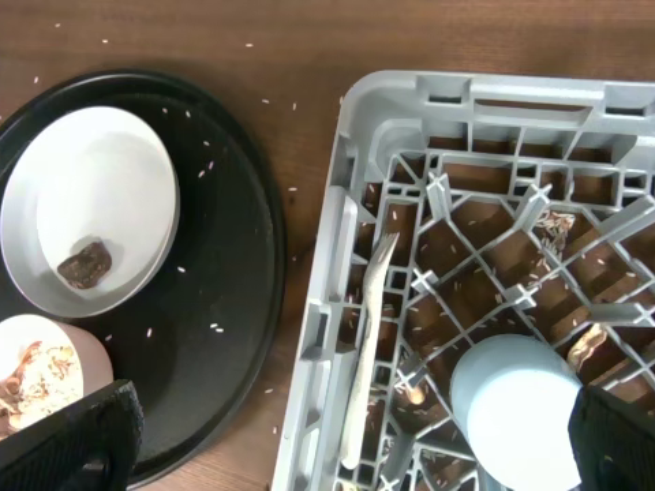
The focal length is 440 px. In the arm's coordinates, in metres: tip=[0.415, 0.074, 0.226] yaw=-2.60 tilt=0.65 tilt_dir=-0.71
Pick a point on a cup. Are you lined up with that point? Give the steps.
Cup: at (519, 411)
Spot straight below the gripper: (425, 351)
Offset right in the image ≈ 0.050 m
Offset up in the image ≈ -0.020 m
Image right, in the arm's axes = (cos(yaw), sin(yaw)) = (cos(-2.60), sin(-2.60)) = (-0.857, -0.516)
Image up, in the arm's axes = (-sin(yaw), cos(yaw)) = (0.516, -0.857)
Move = offset right × image right + offset up × image up = 0.050 × (-0.857, -0.516) + (-0.020) × (0.516, -0.857) = (-0.053, -0.009) m
New position = tip + move = (0.415, 0.074) + (-0.053, -0.009) = (0.362, 0.065) m
Distance to move = √((-0.053)² + (-0.009)²) = 0.054 m
Lined up (within 0.02 m)? 0.054 ≥ 0.02, so no
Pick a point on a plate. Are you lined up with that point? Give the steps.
Plate: at (88, 205)
Spot straight below the gripper: (425, 351)
Offset right in the image ≈ -0.304 m
Offset up in the image ≈ 0.123 m
Image right, in the arm's axes = (cos(yaw), sin(yaw)) = (cos(-2.60), sin(-2.60)) = (-0.857, -0.516)
Image up, in the arm's axes = (-sin(yaw), cos(yaw)) = (0.516, -0.857)
Move = offset right × image right + offset up × image up = -0.304 × (-0.857, -0.516) + 0.123 × (0.516, -0.857) = (0.324, 0.051) m
New position = tip + move = (0.415, 0.074) + (0.324, 0.051) = (0.739, 0.125) m
Distance to move = √(0.324² + 0.051²) = 0.328 m
Lined up (within 0.02 m)? 0.328 ≥ 0.02, so no
